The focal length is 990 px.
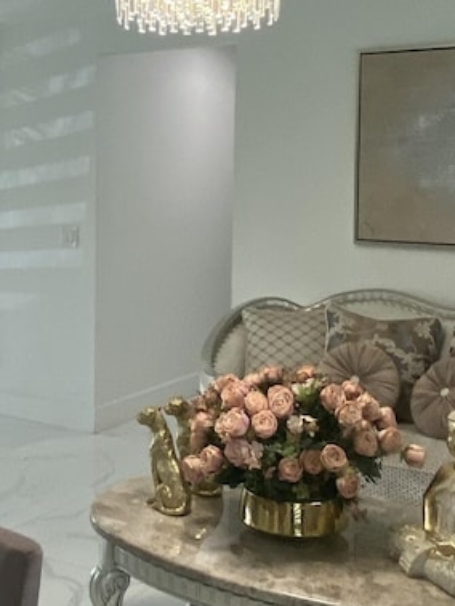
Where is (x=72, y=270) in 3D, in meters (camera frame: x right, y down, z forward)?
(-0.88, -0.19, 5.59)

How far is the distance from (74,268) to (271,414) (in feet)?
10.4

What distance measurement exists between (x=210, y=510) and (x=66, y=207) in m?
2.99

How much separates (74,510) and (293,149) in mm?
1983

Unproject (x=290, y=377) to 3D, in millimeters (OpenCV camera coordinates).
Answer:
(176, 208, 2875)

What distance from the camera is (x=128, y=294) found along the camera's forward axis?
585 cm

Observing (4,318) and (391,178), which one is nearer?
(391,178)

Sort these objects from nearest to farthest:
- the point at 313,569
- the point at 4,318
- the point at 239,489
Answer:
the point at 313,569
the point at 239,489
the point at 4,318

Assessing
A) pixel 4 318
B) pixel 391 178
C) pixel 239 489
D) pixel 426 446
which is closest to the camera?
pixel 239 489

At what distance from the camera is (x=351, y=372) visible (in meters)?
4.17

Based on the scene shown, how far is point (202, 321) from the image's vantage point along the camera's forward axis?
661 centimetres

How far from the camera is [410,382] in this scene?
13.7 ft

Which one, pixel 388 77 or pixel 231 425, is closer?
pixel 231 425

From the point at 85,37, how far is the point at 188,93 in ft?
3.27

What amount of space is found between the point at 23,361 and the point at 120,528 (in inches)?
127

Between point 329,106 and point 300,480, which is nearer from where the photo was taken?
point 300,480

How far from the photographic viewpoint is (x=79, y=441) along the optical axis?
17.9 feet

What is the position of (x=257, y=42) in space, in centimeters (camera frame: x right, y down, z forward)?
(15, -130, 488)

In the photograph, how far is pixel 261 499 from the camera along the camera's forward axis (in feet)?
8.82

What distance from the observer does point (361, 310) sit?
15.3 feet

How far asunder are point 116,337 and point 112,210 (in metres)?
0.74

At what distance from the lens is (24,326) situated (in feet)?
19.0

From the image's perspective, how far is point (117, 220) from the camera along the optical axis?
224 inches
